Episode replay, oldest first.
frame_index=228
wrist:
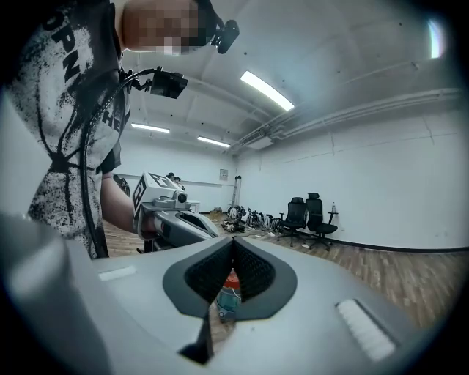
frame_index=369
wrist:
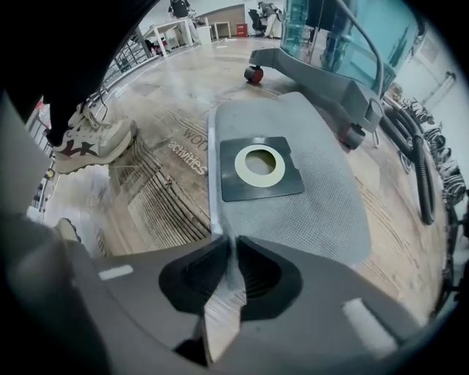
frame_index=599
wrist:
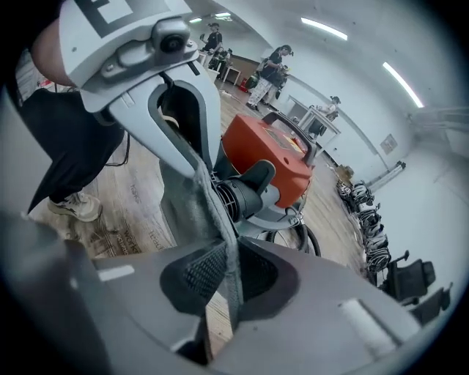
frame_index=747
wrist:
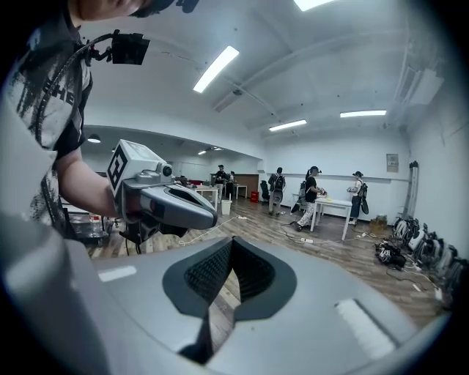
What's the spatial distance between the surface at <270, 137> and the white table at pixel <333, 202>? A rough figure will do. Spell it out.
four hundred eighteen centimetres

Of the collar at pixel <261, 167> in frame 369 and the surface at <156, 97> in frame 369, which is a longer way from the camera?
the surface at <156, 97> in frame 369

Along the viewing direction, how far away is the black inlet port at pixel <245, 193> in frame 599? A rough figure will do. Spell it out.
fourteen centimetres

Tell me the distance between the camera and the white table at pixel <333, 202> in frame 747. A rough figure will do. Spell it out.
one hundred ninety-six centimetres

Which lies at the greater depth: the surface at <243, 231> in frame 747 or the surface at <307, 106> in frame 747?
the surface at <307, 106> in frame 747

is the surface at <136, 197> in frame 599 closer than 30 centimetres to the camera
nope

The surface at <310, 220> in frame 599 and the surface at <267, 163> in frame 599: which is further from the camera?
the surface at <310, 220> in frame 599

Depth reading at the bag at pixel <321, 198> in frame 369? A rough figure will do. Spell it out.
thirteen centimetres

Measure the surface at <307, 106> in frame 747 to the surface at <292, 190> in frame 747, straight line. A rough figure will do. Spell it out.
three hundred thirty-one centimetres

